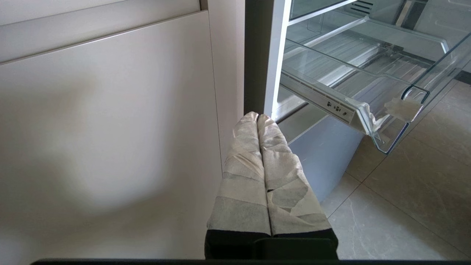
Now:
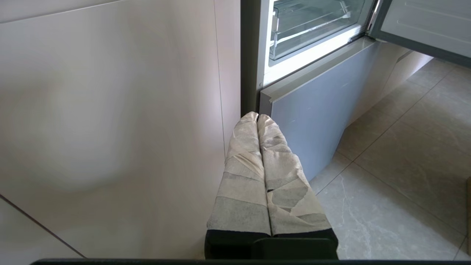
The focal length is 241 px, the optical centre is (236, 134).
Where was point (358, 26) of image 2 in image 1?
[376, 46]
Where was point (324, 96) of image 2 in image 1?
[339, 129]
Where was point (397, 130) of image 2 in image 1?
[407, 146]
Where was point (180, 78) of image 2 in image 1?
[167, 135]
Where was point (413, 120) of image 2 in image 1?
[424, 135]
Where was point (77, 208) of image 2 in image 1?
out of view
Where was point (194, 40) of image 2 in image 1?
[185, 88]
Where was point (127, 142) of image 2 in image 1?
[98, 220]
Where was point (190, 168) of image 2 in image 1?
[184, 224]
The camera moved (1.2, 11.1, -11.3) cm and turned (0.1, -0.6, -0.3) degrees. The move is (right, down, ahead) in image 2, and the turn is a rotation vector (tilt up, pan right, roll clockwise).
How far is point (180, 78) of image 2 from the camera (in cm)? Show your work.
Match in image 1: (167, 135)
Lens distortion: small
With the camera's turn undone = (167, 135) rotated by (-0.1, 0.6, 0.3) degrees = (170, 135)
Shift in y = 135 - 78 = 57 px
Pixels from centre = 135 - 134 = 1 px
Depth = (focal length * move down - pixels from centre * move ahead) / shift = (241 * 11.1 - 1 * (-11.3)) / 57 = (2675.1 - (-11.3)) / 57 = 2686.4 / 57 = 47.1 cm
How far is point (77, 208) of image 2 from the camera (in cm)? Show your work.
Match in image 1: out of view, so can't triangulate
Estimated depth ~ 47.0 cm
